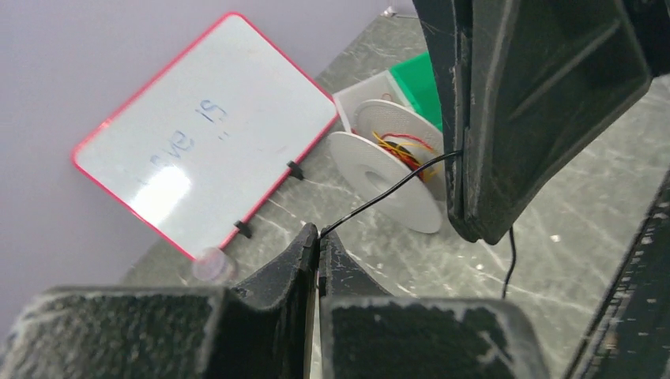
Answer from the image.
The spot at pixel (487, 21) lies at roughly 10 centimeters from the camera.
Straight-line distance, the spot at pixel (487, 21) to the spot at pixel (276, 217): 59 centimeters.
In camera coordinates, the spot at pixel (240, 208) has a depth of 65 centimeters.
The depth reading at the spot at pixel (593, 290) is 41 centimeters.
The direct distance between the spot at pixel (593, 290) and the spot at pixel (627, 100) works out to 40 centimeters.
